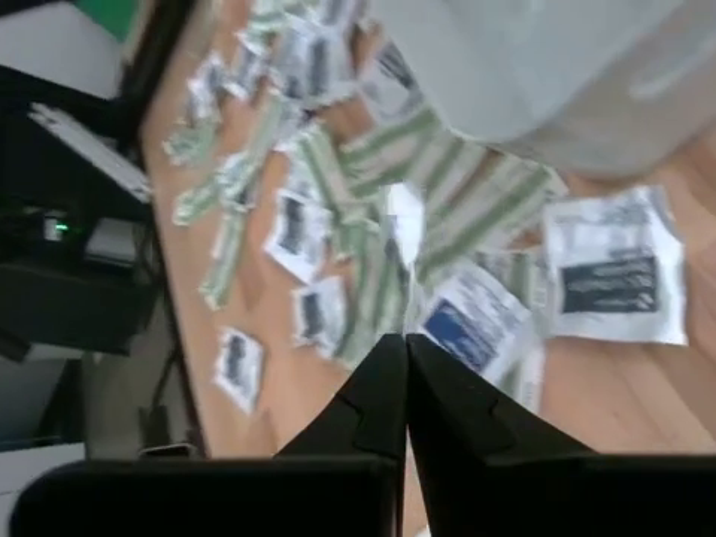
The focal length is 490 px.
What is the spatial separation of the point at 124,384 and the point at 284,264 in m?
2.86

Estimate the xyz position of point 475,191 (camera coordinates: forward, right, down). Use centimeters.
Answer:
(22.4, 5.5, -3.6)

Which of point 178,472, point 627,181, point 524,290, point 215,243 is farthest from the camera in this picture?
point 215,243

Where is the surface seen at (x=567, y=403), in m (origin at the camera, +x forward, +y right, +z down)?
(0.183, 0.080, 0.052)

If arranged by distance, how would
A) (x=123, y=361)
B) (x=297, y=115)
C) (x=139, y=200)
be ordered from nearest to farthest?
1. (x=297, y=115)
2. (x=139, y=200)
3. (x=123, y=361)

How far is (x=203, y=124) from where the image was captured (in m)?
0.45

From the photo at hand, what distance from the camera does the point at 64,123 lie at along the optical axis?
53.7 cm

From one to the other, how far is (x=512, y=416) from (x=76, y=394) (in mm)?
3981

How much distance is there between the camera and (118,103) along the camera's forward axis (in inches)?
22.70

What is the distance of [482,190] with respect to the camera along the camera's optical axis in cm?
22.2

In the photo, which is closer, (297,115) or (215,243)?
(297,115)

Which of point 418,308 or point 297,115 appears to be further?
point 297,115

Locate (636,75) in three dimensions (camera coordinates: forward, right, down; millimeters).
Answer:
(114, 67, -47)

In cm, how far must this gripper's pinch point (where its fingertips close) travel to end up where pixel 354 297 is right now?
16.7

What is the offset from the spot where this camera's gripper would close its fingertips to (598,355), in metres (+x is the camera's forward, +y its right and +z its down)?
(0.068, 0.077, 0.014)

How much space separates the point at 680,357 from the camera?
0.518ft

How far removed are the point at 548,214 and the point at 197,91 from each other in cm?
38.2

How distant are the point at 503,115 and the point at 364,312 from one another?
6.25 inches

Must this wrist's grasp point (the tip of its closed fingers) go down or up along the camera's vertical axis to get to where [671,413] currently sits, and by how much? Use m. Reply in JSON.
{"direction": "down", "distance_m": 0.030}

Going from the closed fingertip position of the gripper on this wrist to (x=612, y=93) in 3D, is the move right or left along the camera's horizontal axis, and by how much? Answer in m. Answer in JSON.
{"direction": "right", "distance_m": 0.051}

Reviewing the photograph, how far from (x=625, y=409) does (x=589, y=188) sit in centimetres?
8.3

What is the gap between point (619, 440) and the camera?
16.8 centimetres

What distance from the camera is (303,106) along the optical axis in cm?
33.4

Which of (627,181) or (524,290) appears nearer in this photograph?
(627,181)

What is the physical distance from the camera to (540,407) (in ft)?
0.63

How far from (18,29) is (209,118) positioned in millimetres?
314

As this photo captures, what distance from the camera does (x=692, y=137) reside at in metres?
0.16
